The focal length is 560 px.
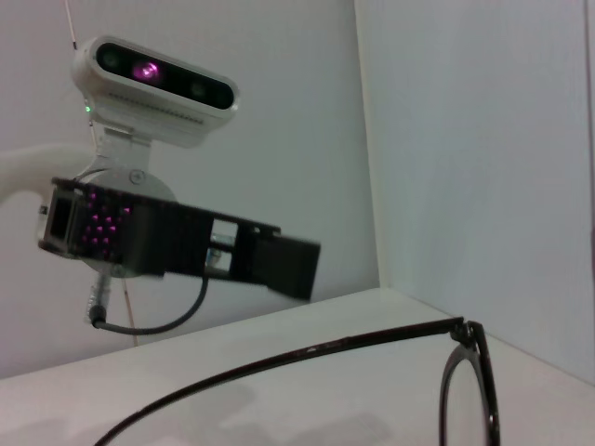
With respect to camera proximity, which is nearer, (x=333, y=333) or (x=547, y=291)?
(x=547, y=291)

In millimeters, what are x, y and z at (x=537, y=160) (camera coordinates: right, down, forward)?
(216, -59, 525)

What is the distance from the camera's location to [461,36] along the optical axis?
23.07 inches

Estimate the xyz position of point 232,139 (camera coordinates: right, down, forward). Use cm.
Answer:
(-8.9, -10.6, 70.4)

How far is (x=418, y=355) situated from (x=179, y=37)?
0.449 metres

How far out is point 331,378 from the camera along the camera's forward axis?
0.562 m

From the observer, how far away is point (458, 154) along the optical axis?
0.616 metres

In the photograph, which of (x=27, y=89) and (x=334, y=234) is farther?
(x=334, y=234)

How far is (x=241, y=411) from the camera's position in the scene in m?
0.521

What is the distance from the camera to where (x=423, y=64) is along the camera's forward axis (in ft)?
2.111

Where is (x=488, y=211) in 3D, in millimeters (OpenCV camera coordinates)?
(193, -14, 590)

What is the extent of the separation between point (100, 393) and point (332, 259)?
33.9 centimetres

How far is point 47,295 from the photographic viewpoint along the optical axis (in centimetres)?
66.0

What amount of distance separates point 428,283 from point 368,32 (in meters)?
0.328

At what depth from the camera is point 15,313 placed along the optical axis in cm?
65.1

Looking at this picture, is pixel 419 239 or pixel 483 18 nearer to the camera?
pixel 483 18

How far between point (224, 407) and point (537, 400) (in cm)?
28.1

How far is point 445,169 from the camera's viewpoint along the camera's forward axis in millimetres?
637

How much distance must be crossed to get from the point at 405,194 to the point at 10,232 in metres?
0.465

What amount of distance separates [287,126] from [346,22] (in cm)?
15.4

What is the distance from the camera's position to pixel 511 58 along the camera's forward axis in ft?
1.749
